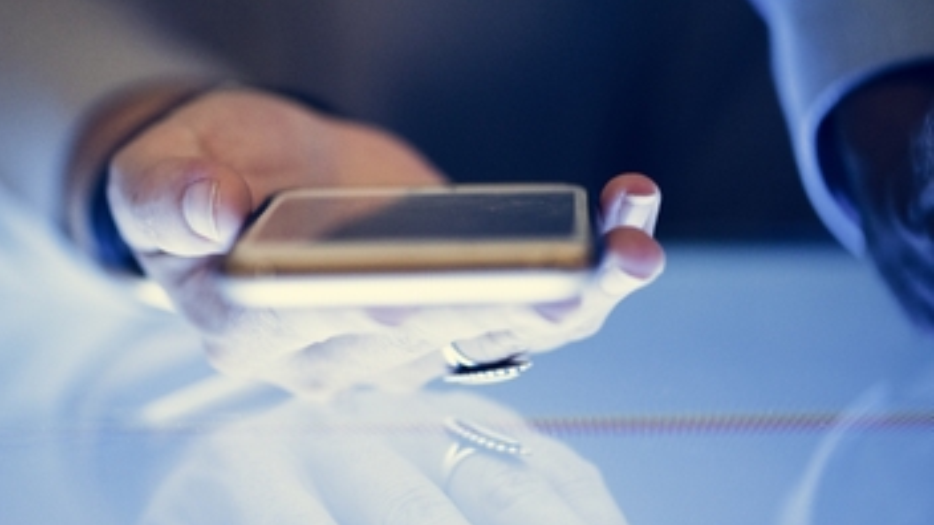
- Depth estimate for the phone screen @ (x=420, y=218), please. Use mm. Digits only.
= 268
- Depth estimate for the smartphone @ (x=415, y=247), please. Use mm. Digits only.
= 251
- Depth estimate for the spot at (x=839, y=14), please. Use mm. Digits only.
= 356
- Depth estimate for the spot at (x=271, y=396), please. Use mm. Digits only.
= 301
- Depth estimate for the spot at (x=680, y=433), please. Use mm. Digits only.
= 273
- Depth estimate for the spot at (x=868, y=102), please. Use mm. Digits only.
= 334
